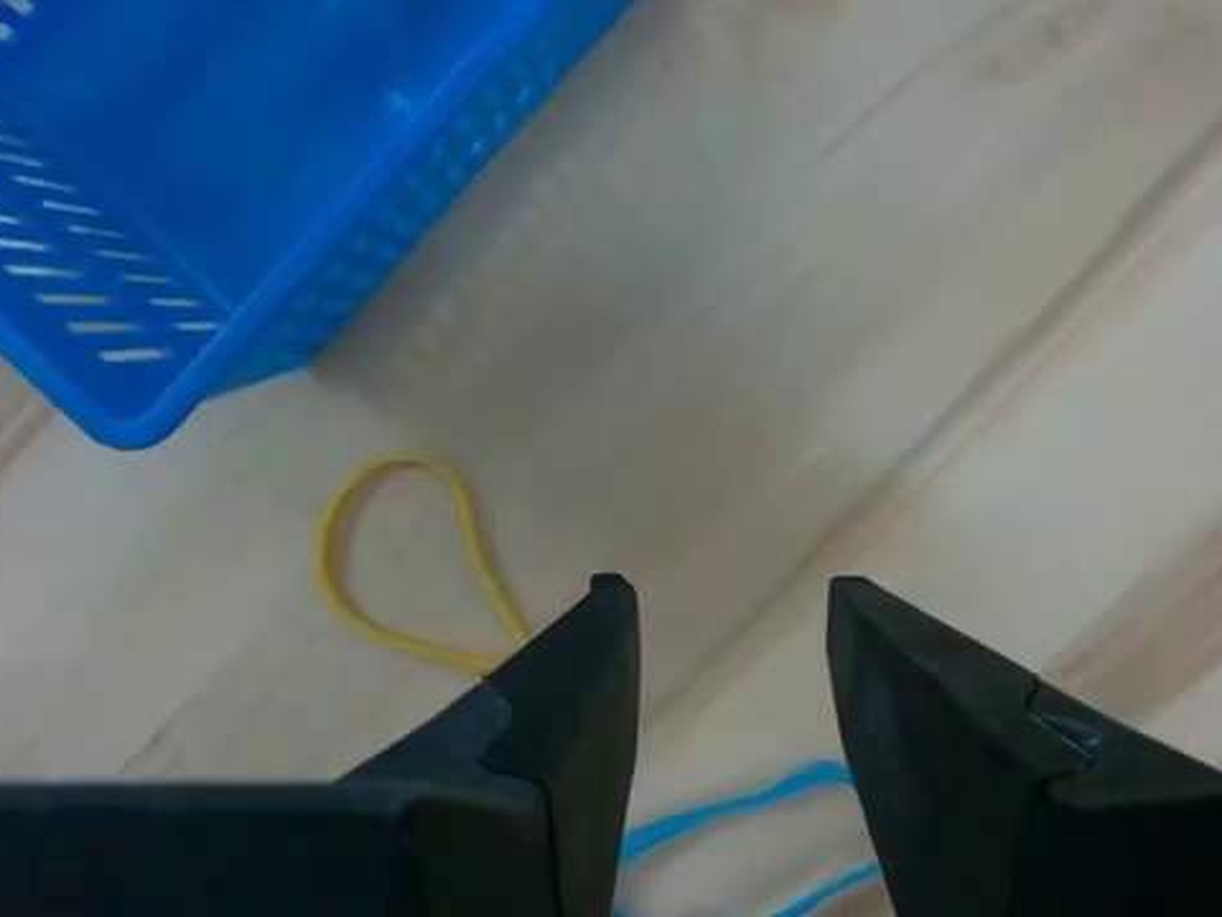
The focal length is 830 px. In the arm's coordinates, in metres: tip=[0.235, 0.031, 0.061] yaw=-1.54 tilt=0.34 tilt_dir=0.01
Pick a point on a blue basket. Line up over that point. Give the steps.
Blue basket: at (154, 174)
Going straight down, the gripper lands at: (707, 549)
Gap right in the image ~ -0.120 m
Gap up in the image ~ 0.082 m
Image right, in the arm's axes = (cos(yaw), sin(yaw)) = (cos(-1.54), sin(-1.54)) = (0.031, -1.000)
Image up, in the arm's axes = (-sin(yaw), cos(yaw)) = (1.000, 0.031)
Move = gap right * image right + gap up * image up = -0.120 * (0.031, -1.000) + 0.082 * (1.000, 0.031) = (0.078, 0.123) m
New position = tip + move = (0.235, 0.031) + (0.078, 0.123) = (0.313, 0.154) m
Distance to move = sqrt(0.078**2 + 0.123**2) = 0.146 m
Lined up before the move (within 0.02 m)? 0.146 >= 0.02, so no
